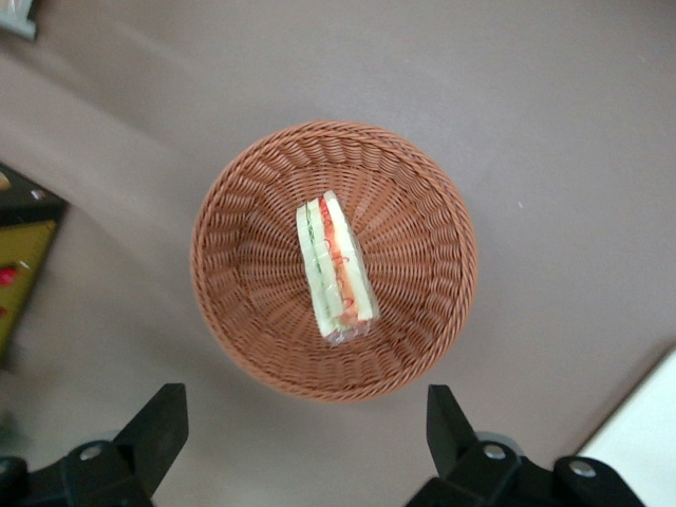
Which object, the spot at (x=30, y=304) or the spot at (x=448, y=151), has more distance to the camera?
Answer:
It's the spot at (x=30, y=304).
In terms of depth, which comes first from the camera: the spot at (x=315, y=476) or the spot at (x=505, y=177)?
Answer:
The spot at (x=505, y=177), I think.
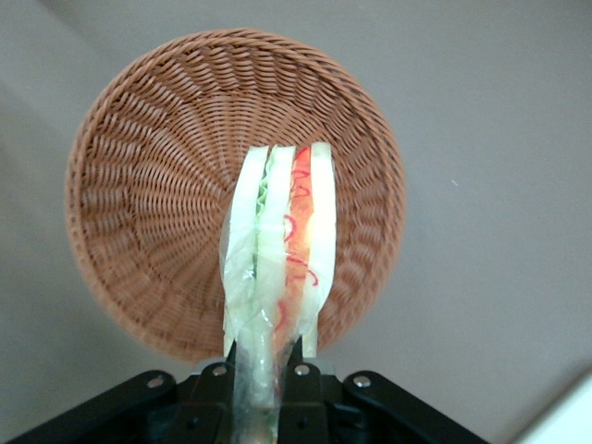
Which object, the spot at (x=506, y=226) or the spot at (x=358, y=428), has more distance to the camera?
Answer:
It's the spot at (x=506, y=226).
